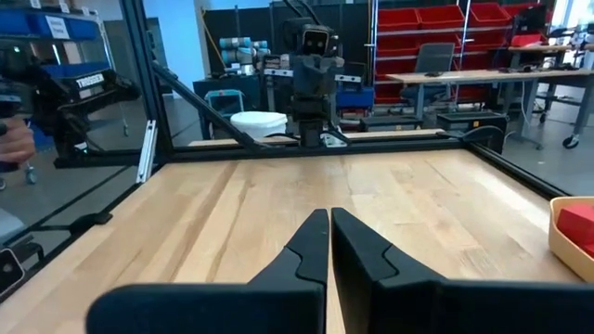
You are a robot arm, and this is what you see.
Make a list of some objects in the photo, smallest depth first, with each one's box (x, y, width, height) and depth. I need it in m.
1. yellow bin: [549, 197, 45, 86], 0.315 m
2. wooden workbench: [0, 150, 579, 184], 0.448 m
3. white plastic tub: [230, 111, 58, 28], 2.201 m
4. blue storage bin: [26, 13, 26, 25], 2.954 m
5. blue storage bin: [66, 19, 33, 21], 3.329 m
6. black office chair: [400, 43, 55, 63], 3.449 m
7. red storage bin: [465, 31, 42, 21], 3.561 m
8. red storage bin: [417, 5, 48, 25], 3.613 m
9. red storage bin: [418, 32, 43, 22], 3.639 m
10. red storage bin: [378, 8, 42, 24], 3.727 m
11. red storage bin: [377, 36, 42, 21], 3.835 m

